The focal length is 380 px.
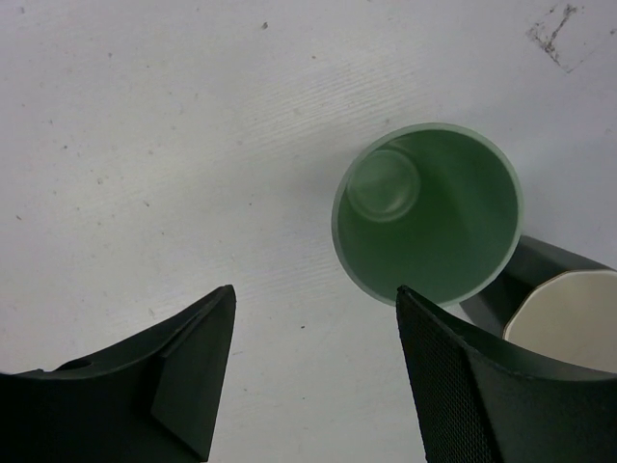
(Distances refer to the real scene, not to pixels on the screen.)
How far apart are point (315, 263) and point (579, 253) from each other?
0.708 ft

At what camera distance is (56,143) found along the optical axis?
0.943 ft

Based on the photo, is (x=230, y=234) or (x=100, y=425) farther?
(x=230, y=234)

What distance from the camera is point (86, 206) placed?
0.982 ft

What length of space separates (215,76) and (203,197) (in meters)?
0.090

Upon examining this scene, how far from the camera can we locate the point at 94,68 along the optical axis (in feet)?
0.899

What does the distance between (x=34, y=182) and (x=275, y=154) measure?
19.2 centimetres

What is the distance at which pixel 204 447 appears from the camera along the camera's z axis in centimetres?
11.2

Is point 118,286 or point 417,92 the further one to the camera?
point 118,286

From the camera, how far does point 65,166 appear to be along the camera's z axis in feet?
0.957

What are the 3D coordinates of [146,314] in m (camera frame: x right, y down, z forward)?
(-0.145, 0.066, 0.322)

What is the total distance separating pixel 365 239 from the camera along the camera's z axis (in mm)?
260

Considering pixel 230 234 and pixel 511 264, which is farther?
pixel 230 234

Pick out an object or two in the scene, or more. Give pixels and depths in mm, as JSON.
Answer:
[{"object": "speckled counter", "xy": [145, 116], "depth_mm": 282}, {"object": "upright mint-green cup", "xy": [429, 217], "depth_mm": 264}]

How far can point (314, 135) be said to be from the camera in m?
0.285

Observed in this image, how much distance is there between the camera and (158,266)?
12.26 inches

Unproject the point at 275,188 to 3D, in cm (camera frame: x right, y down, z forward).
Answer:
(-3.2, -3.8, 29.5)

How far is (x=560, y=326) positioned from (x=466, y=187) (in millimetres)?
91
